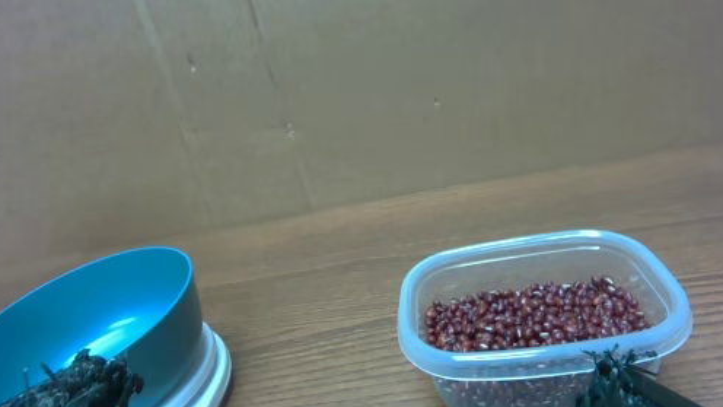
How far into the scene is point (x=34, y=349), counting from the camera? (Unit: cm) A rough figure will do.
approx. 37cm
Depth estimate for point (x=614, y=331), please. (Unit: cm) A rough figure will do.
approx. 27cm
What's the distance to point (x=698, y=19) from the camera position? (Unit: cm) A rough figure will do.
approx. 51cm
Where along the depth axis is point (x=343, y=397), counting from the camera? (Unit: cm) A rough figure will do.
approx. 34cm
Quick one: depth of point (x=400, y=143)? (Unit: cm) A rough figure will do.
approx. 61cm
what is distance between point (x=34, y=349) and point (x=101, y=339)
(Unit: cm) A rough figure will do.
approx. 5cm
